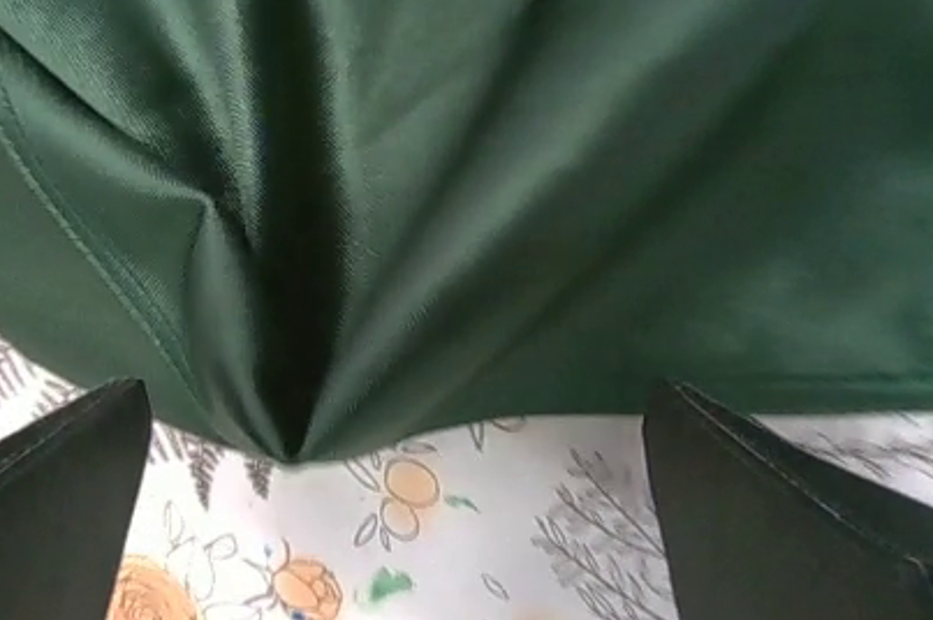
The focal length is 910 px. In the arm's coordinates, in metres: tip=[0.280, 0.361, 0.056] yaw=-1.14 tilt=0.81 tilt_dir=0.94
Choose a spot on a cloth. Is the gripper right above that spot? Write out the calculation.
Cloth: pixel (258, 38)
Going straight down, the gripper lands at: (468, 357)
Error right in the image: about -0.047 m
Error up in the image: about 0.061 m
Image right, in the arm's axes = (cos(yaw), sin(yaw)) = (cos(-1.14), sin(-1.14)) = (0.418, -0.909)
Image up, in the arm's axes = (-sin(yaw), cos(yaw)) = (0.909, 0.418)
Move = error right * image right + error up * image up = -0.047 * (0.418, -0.909) + 0.061 * (0.909, 0.418) = (0.036, 0.068) m
Goal = tip + move = (0.280, 0.361) + (0.036, 0.068) = (0.316, 0.429) m
Length of the move = sqrt(0.036^2 + 0.068^2) = 0.077 m
Lined up (within 0.02 m)? 0.077 >= 0.02, so no
